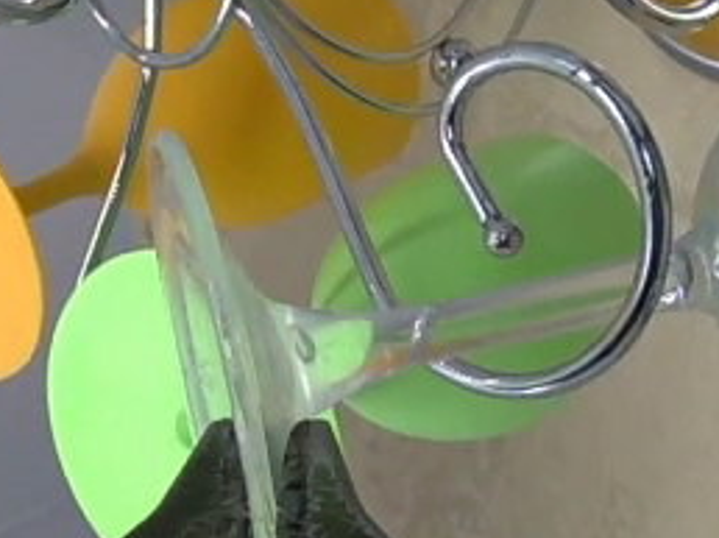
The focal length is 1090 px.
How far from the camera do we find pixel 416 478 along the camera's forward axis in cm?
65.9

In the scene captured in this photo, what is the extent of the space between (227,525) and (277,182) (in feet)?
0.747

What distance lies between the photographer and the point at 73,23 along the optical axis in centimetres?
72.0

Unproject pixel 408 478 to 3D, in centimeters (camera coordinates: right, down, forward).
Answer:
(2.9, 12.8, 66.5)

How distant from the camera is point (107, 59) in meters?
0.747

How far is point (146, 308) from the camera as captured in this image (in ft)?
0.688

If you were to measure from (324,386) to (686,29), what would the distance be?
1.131 feet

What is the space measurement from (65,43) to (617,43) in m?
0.386

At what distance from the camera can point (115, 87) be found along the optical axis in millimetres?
309

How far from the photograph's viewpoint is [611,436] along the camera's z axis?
558mm

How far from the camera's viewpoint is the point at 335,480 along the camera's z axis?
11.9 cm

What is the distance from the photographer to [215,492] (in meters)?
0.114

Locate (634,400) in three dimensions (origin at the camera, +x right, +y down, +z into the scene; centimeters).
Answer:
(13.6, 6.5, 54.3)

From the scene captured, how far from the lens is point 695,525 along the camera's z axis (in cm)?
53.8

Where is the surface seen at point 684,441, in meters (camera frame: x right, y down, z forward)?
(0.157, 0.084, 0.530)
